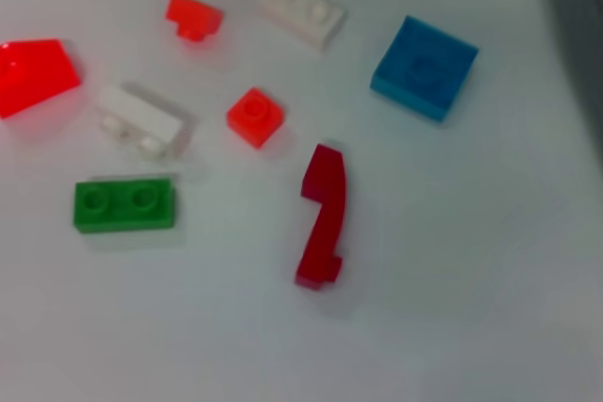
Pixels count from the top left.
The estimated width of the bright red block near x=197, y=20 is 0.8 inches.
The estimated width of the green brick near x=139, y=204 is 0.7 inches.
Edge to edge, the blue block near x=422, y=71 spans 1.2 inches.
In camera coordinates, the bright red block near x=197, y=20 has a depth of 9.6 inches.
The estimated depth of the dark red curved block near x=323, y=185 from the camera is 8.7 inches.
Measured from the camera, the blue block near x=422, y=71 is 9.6 inches away.
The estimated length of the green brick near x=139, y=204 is 1.3 inches.
